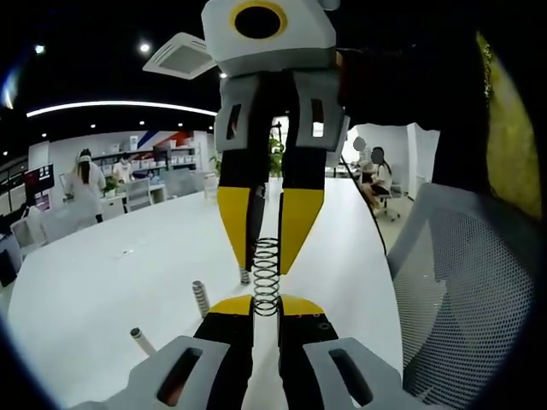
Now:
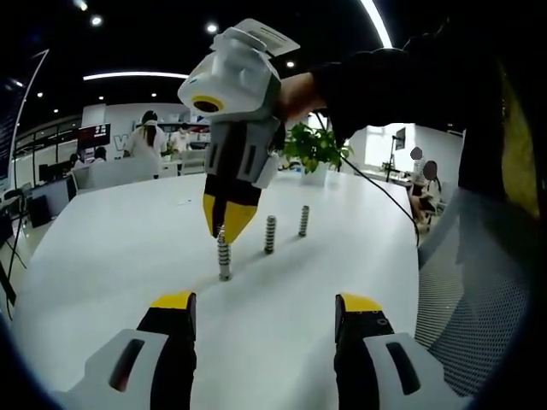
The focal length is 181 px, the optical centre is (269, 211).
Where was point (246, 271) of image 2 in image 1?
hidden
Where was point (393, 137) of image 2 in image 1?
hidden
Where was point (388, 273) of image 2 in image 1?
[358, 310]
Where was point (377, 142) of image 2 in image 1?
hidden
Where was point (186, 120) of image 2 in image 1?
[127, 149]
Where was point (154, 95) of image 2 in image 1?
[93, 126]
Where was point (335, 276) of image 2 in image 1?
hidden
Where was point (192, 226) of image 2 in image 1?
[127, 290]
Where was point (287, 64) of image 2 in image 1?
[221, 76]
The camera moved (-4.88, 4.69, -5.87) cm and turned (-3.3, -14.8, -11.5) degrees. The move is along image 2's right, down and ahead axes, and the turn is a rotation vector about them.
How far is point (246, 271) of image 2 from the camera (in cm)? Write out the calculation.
Match in image 1: hidden, so can't triangulate
Depth by eye ~ 22.8 cm
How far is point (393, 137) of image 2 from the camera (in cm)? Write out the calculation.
Match in image 1: hidden, so can't triangulate
Depth by eye ~ 225.1 cm
